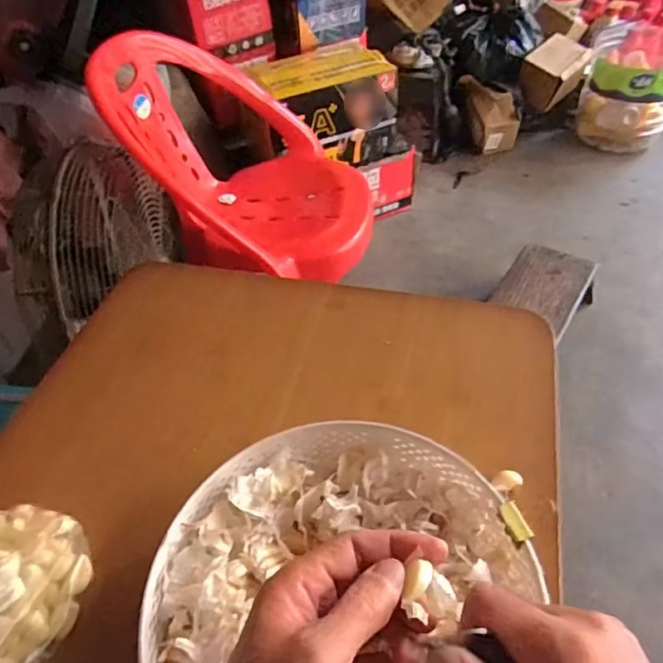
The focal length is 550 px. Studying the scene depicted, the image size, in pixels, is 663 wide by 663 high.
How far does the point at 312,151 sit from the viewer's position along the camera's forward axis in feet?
3.88

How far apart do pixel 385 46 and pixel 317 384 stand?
1.34 metres

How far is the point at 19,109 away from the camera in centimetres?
113.1

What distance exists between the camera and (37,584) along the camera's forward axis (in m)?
0.37

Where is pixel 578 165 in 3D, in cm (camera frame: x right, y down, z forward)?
(76.4, -51.2, 171.2)

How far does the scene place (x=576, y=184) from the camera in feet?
5.26

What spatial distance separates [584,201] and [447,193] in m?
0.37

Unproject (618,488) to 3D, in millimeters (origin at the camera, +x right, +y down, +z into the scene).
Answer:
(468, 256, 904)

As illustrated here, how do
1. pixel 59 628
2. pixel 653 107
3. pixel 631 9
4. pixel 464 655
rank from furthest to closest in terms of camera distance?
pixel 631 9 → pixel 653 107 → pixel 59 628 → pixel 464 655

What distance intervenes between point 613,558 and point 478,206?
3.229ft

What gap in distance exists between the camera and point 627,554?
82.8cm

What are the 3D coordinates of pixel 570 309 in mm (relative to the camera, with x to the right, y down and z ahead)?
(457, -42, 1060)

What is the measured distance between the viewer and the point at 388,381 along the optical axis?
1.679 ft

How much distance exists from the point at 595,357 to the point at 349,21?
988mm

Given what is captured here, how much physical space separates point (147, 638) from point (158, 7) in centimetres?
127.1

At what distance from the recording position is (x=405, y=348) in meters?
0.54

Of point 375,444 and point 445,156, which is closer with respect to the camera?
point 375,444

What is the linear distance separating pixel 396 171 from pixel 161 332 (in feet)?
3.39

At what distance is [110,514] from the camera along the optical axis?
43.9 cm

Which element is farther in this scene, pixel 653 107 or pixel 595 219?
pixel 653 107

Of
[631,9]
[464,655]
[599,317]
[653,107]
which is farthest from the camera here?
[631,9]

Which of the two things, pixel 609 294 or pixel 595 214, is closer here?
pixel 609 294

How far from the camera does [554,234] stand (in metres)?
1.42
